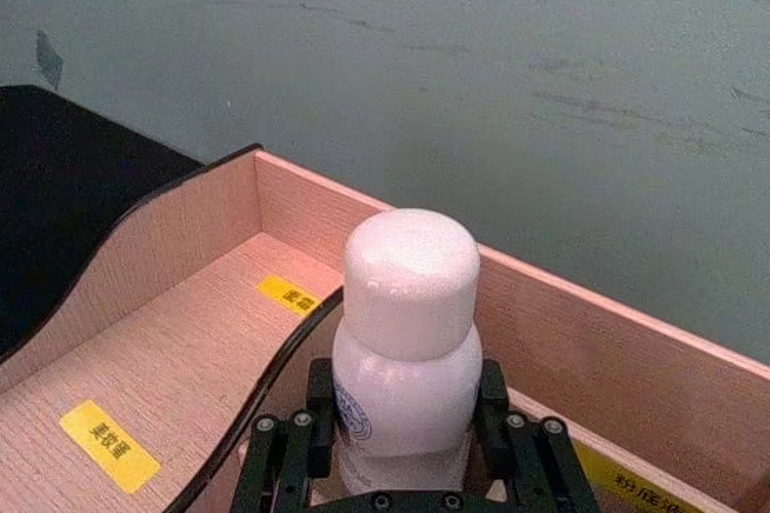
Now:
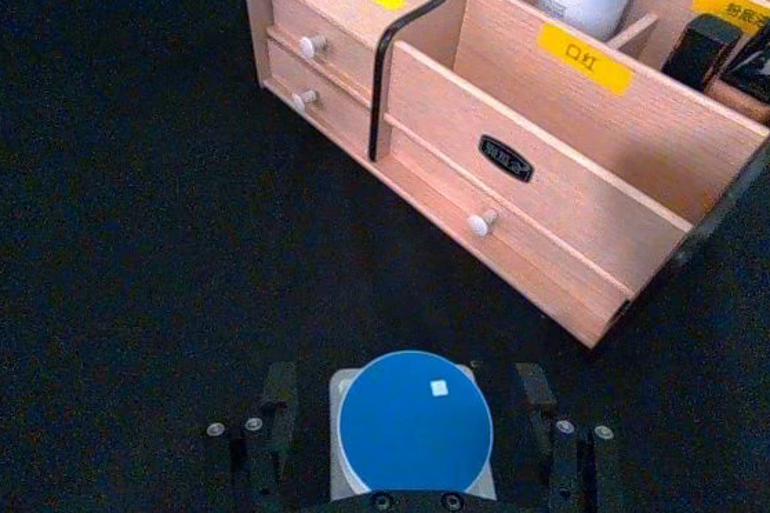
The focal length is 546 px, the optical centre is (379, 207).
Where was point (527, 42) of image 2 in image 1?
out of view
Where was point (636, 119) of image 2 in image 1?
out of view
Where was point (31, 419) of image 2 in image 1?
out of view
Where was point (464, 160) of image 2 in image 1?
out of view
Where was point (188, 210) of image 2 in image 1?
out of view
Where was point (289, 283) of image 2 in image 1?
out of view
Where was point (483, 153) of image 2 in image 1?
out of view
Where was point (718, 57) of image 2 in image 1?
out of view
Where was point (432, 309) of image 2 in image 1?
out of view
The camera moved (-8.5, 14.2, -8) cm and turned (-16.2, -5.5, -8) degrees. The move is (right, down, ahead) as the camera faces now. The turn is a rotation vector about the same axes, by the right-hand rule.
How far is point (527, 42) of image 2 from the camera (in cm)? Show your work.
In image 1: out of view, so can't triangulate
Depth ≈ 27.9 cm
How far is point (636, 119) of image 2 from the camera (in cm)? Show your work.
In image 1: out of view, so can't triangulate
Depth ≈ 25.5 cm
